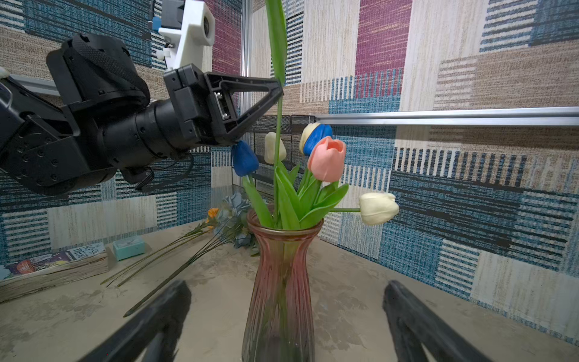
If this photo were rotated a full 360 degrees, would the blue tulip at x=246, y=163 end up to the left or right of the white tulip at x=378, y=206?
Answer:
left
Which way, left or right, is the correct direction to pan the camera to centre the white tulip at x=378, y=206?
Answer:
right
